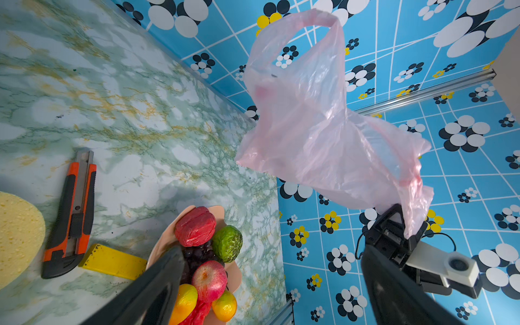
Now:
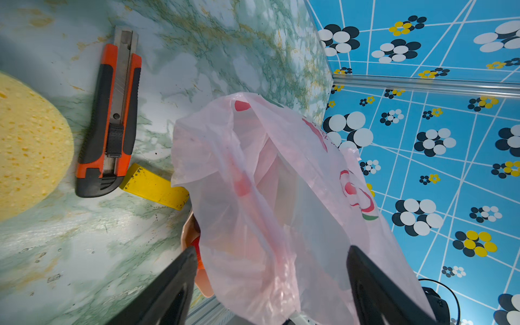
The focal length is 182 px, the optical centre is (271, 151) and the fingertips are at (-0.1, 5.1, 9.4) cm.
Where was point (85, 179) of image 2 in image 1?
[50, 261]
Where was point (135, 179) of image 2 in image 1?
[93, 255]
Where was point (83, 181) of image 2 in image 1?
[48, 263]
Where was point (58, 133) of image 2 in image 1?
[34, 223]
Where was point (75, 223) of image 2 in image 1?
[38, 309]
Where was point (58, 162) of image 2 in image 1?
[32, 244]
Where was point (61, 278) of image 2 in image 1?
out of view
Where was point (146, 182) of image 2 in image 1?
[104, 257]
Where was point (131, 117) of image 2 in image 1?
[89, 206]
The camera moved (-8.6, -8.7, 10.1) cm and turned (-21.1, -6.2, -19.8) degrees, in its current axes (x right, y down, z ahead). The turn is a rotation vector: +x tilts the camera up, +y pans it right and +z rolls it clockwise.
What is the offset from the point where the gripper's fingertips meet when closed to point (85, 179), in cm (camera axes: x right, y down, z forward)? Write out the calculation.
Match in image 1: (50, 261)
Lens distortion: small, but non-square pixels can throw off triangulation
Depth by eye ≈ 17.6 cm
Right of the camera ≈ -18.1 cm
Down from the camera ≈ 2.6 cm
Offset = (right, down, depth) - fingertips = (-18.1, 2.6, 17.6) - (-0.1, 5.1, 9.4) = (-18.0, -2.5, 8.2) cm
Would the fingertips close on that exact spot? no
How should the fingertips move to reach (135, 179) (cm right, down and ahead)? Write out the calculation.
Match in image 1: (93, 255)
Lens distortion: small, but non-square pixels can throw off triangulation
Depth by eye ≈ 21.3 cm
Right of the camera ≈ -16.0 cm
Down from the camera ≈ 3.1 cm
Offset = (right, down, depth) - fingertips = (-16.0, 3.1, 21.3) - (-0.1, 5.1, 9.4) = (-15.9, -2.0, 11.9) cm
Would the fingertips close on that exact spot? no
